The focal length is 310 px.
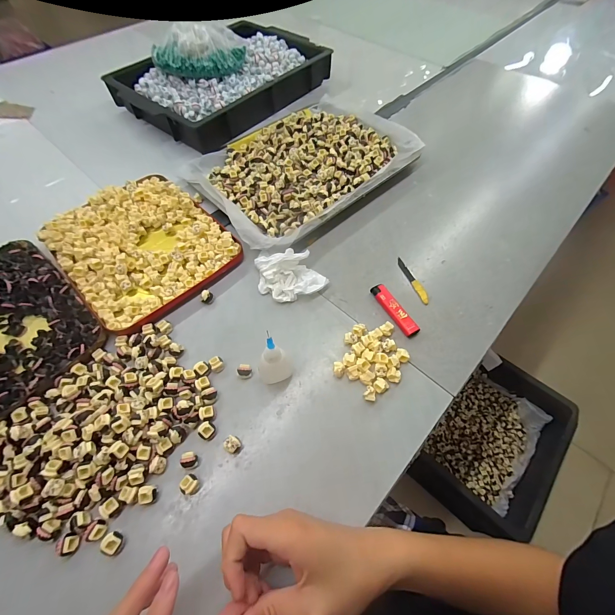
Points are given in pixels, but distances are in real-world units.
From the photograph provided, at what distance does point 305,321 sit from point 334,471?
0.172 m

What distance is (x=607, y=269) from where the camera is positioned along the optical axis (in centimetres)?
145.6

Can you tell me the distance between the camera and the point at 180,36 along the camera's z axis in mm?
549

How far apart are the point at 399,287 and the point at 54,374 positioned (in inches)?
16.53

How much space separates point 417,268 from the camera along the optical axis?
0.431 m

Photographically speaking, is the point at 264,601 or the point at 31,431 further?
the point at 31,431

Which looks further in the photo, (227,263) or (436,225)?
(436,225)

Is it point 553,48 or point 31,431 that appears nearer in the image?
point 31,431

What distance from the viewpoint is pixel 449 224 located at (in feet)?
1.577

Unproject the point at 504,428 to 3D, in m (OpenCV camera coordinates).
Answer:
(0.570, 0.350, 0.886)

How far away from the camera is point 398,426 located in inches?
12.59

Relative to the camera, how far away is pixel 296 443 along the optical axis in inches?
12.50

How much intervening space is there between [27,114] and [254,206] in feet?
1.956

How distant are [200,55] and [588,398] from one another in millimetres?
2215

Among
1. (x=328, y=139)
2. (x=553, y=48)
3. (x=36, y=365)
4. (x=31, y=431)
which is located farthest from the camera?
(x=553, y=48)

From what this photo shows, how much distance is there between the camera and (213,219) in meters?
0.456

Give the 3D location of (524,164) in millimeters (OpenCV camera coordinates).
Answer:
(458, -301, 643)

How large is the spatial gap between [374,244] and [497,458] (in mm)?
771

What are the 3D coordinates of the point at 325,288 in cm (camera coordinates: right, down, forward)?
(2.4, -2.6, 41.3)

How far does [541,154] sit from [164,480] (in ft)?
2.861

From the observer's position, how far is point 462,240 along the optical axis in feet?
1.509

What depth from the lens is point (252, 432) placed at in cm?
31.9

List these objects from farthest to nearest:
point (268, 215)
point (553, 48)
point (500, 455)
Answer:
point (553, 48) → point (500, 455) → point (268, 215)
